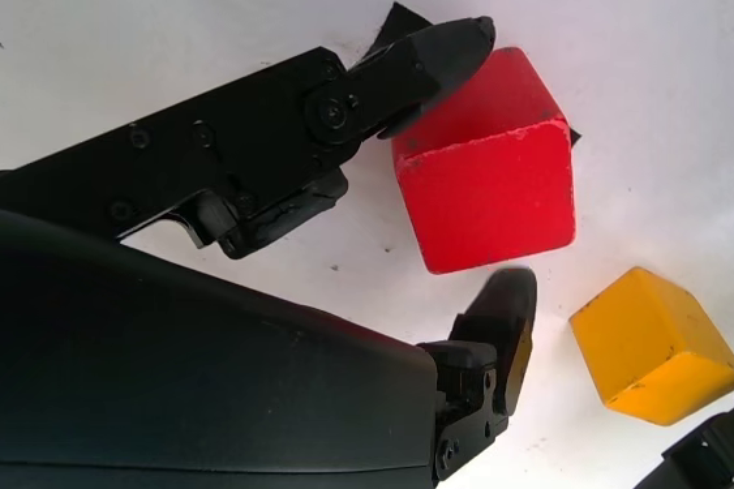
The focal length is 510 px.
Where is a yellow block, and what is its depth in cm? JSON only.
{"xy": [660, 363], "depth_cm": 21.0}
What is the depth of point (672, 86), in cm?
17.7
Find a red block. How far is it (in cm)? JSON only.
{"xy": [483, 167], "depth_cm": 13.4}
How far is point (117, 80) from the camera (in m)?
0.16
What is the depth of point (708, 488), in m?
0.20
